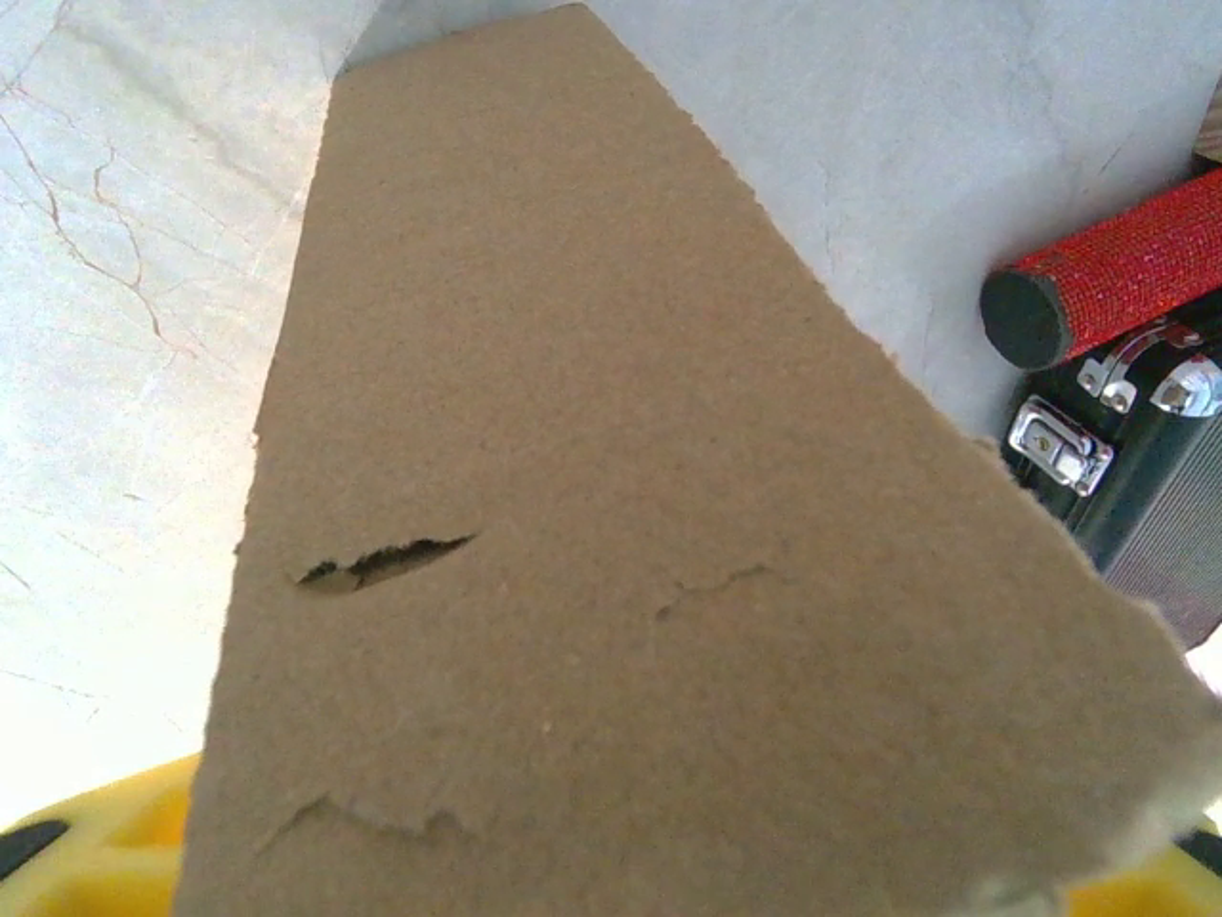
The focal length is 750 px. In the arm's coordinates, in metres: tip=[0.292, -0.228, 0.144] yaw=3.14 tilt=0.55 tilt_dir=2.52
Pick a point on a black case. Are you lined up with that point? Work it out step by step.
Black case: at (1148, 524)
Spot straight below the gripper: (362, 280)
Gap right in the image: about 0.267 m
Gap up in the image: about -0.138 m
Image right, in the arm's axes = (cos(yaw), sin(yaw)) = (cos(3.14), sin(3.14)) = (-1.000, 0.002)
Image up, in the arm's axes = (-sin(yaw), cos(yaw)) = (-0.002, -1.000)
Move = gap right * image right + gap up * image up = 0.267 * (-1.000, 0.002) + (-0.138) * (-0.002, -1.000) = (-0.267, 0.139) m
New position = tip + move = (0.292, -0.228) + (-0.267, 0.139) = (0.025, -0.089) m
Length of the move = sqrt((-0.267)^2 + 0.139^2) = 0.301 m
Lined up (within 0.02 m)? 0.301 >= 0.02, so no
